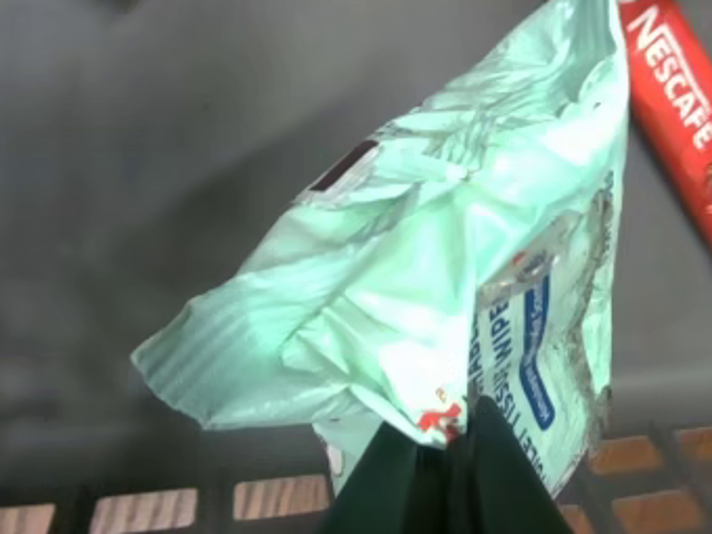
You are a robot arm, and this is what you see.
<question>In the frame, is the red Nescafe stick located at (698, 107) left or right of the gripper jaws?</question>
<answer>right</answer>
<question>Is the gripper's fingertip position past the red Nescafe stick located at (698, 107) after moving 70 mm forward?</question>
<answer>no</answer>
